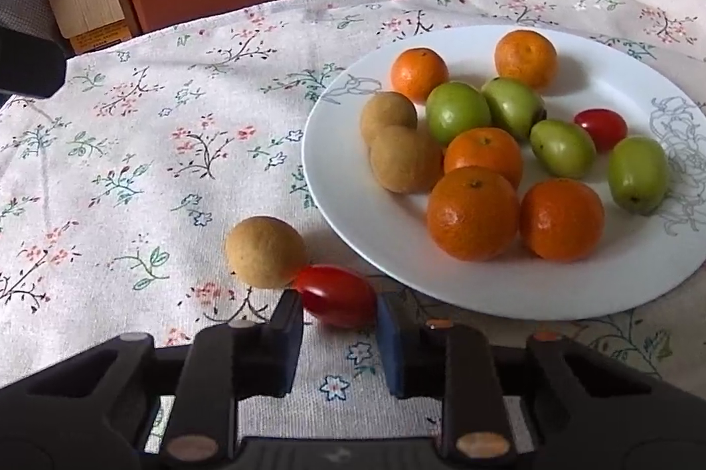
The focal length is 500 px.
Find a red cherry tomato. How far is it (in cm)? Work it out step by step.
Position in the image: (341, 298)
Edges: (326, 323), (344, 269)
Apparent span = sqrt((344 - 326)^2 + (323 - 269)^2) = 57 px
Physical span: about 1.8 cm
Depth = focal length * physical span / apparent span = 500 * 1.8 / 57 = 15.8 cm
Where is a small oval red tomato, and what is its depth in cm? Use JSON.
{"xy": [603, 125], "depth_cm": 19.9}
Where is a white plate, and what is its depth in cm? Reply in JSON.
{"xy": [643, 256], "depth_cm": 15.6}
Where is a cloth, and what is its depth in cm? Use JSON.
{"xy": [86, 217], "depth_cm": 23.6}
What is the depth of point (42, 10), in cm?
46.3
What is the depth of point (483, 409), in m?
0.066
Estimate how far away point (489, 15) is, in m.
0.330
